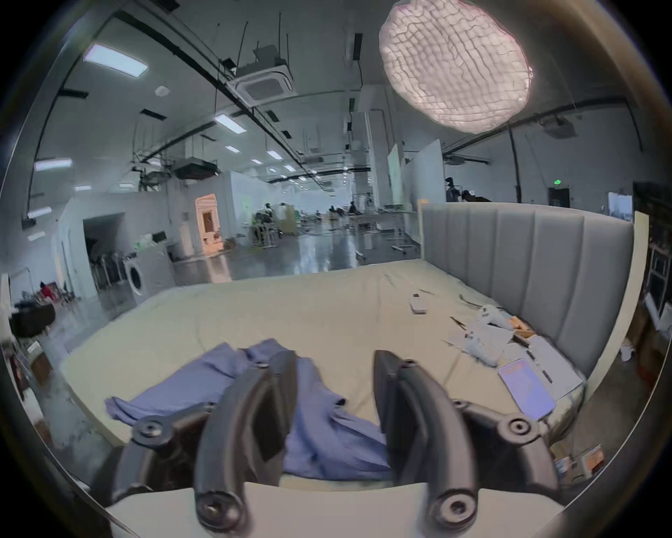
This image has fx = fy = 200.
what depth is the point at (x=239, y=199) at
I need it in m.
6.94 m
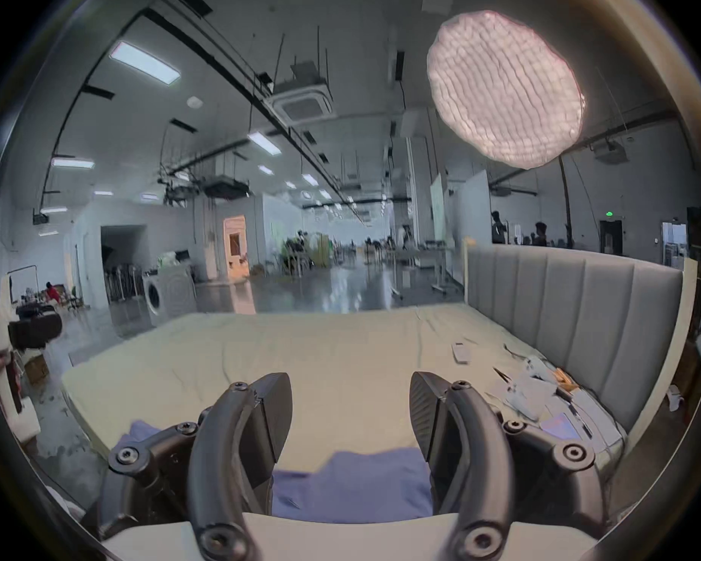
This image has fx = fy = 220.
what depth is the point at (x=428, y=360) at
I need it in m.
0.64 m
